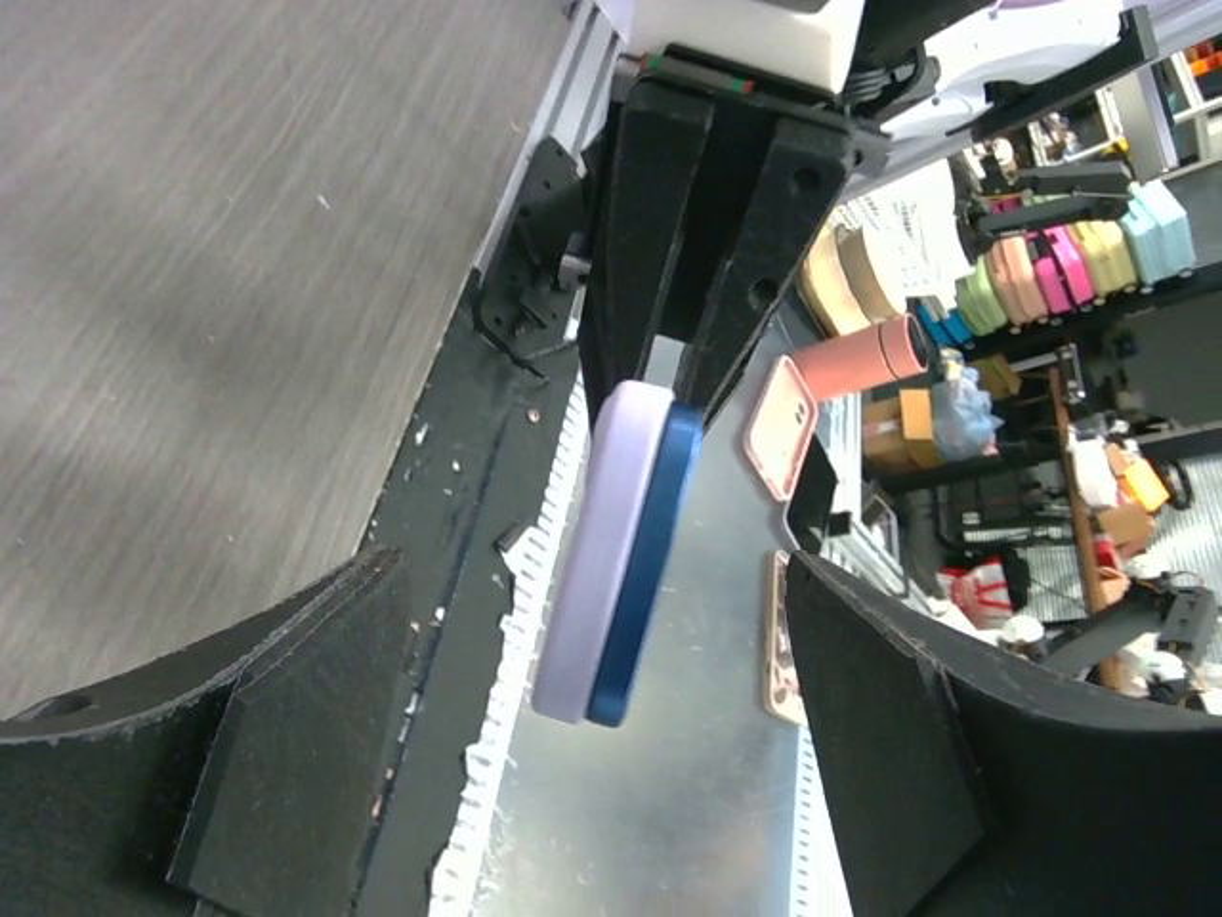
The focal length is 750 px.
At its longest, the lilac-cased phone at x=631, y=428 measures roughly 7 centimetres.
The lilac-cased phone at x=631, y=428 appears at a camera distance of 15 centimetres.
